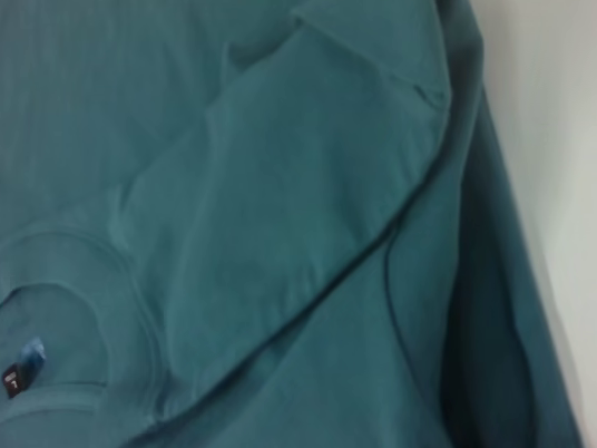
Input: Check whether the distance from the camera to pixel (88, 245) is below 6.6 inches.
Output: nope
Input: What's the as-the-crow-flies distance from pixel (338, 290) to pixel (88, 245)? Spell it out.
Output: six inches
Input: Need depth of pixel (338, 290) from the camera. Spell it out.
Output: eight inches
